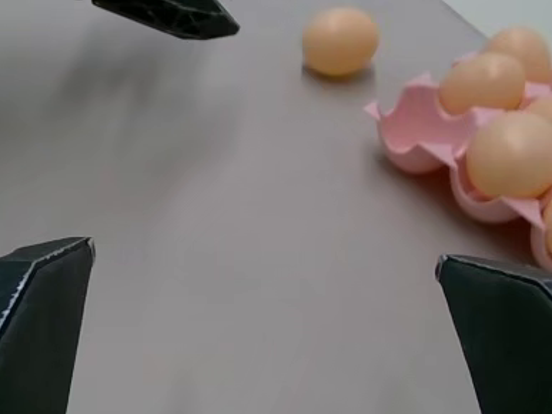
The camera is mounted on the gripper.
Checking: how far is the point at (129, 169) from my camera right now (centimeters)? 27 cm.
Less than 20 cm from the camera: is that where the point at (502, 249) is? No.
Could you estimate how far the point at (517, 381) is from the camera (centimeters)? 8 cm.
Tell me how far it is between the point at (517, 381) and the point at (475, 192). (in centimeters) 20 cm.
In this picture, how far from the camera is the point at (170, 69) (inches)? 13 in.
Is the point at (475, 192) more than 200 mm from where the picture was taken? Yes.
